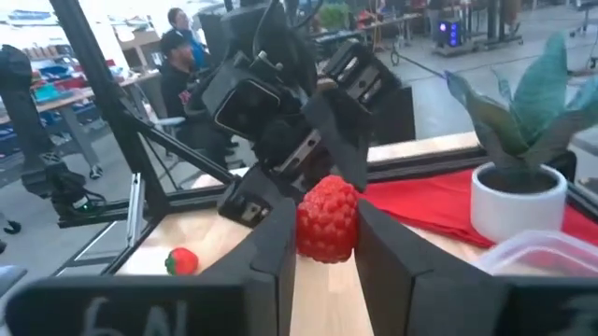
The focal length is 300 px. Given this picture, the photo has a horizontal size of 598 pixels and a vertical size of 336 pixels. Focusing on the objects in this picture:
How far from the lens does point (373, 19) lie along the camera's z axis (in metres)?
4.670

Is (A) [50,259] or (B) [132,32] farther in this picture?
(B) [132,32]

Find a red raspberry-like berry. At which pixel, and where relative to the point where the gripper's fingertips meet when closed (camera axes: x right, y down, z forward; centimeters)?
(326, 217), offset (-0.2, -0.2, -1.3)

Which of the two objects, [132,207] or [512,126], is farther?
[132,207]

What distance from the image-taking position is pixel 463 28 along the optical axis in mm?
4803

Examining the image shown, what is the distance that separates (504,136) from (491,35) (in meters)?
5.660

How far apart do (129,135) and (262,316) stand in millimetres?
651

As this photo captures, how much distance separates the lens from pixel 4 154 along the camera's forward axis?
3.393 meters

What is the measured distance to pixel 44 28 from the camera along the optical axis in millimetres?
3707

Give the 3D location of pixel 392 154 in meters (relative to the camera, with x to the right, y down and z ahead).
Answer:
(0.207, -0.023, 0.660)

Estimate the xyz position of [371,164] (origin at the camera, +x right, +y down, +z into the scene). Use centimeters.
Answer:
(15.2, 0.0, 62.8)

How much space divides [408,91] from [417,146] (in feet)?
5.739

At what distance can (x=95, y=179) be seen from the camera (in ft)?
10.849

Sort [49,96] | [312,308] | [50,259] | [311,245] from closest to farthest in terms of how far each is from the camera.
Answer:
1. [311,245]
2. [312,308]
3. [50,259]
4. [49,96]

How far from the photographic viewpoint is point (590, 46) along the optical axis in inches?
137.21

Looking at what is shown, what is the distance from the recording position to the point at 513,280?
0.038 meters

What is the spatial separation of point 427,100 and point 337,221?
378.0 cm

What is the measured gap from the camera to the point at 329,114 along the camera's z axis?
21.5 centimetres
